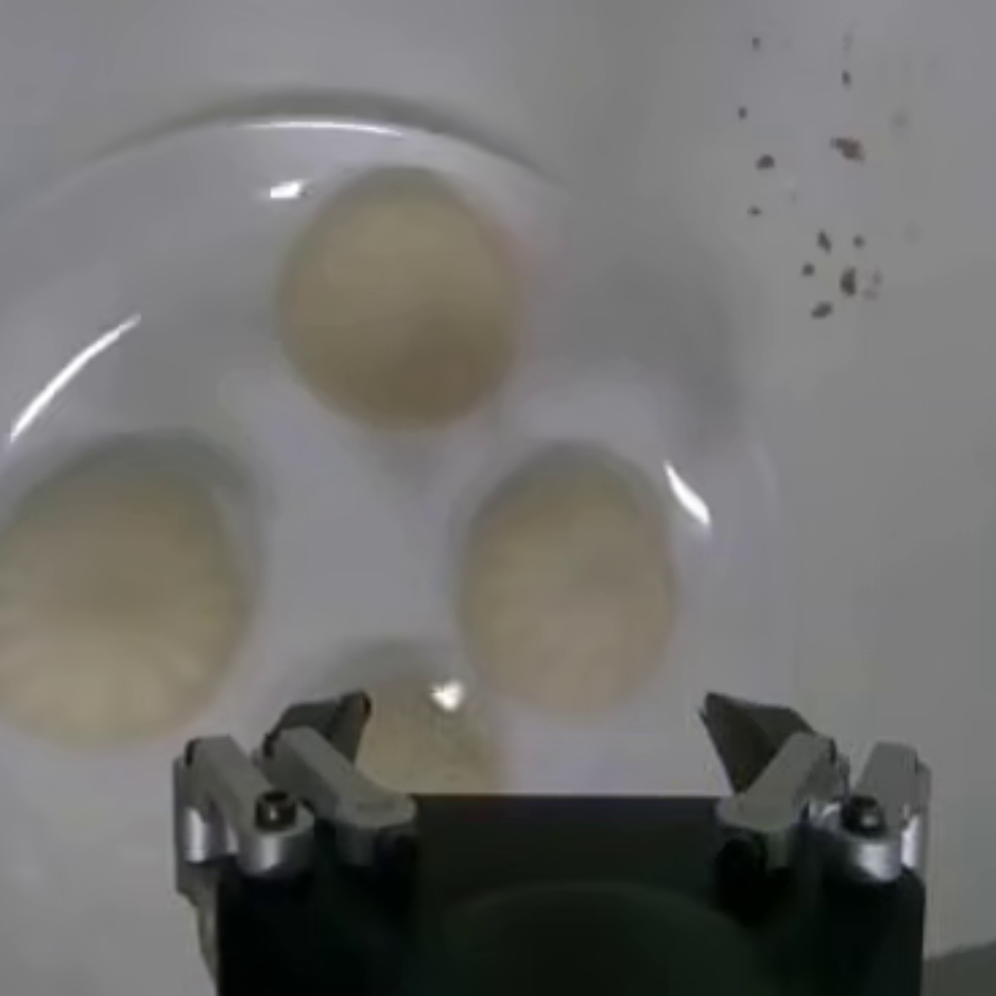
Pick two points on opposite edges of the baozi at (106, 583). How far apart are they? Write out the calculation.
Actual span ≈ 9.9 cm
Endpoints: (106, 442), (106, 748)
Span in pixels = 748 - 442 = 306 px
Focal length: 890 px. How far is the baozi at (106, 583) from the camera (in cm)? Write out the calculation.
Depth = focal length * actual span / span in pixels = 890 * 9.9 / 306 = 28.8 cm
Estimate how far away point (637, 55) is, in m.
0.334
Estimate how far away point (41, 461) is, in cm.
27.4
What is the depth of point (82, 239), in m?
0.268
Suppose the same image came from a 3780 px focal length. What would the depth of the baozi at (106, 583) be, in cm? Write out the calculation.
Depth = focal length * actual span / span in pixels = 3780 * 9.9 / 306 = 122.3 cm
